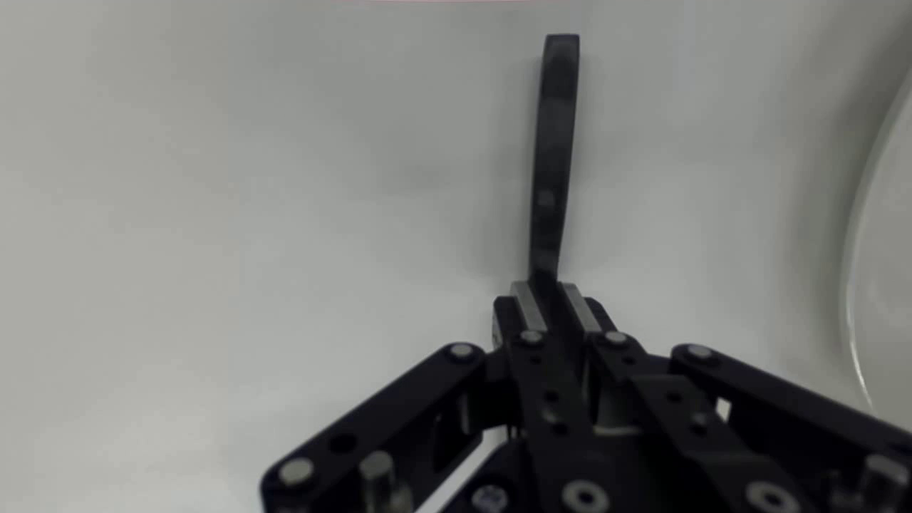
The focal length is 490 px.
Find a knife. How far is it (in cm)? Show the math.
Position in the image: (554, 154)
Endpoints: (541, 271), (563, 34)
Span in the image = √((563 − 541)² + (271 − 34)²) = 238 px
Real span ≈ 7.2 cm
Distance = focal length × real span / span in the image = 490 × 7.2 / 238 = 14.8 cm
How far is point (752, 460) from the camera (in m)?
0.08
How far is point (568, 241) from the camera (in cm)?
16.8
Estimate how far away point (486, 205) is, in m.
0.16
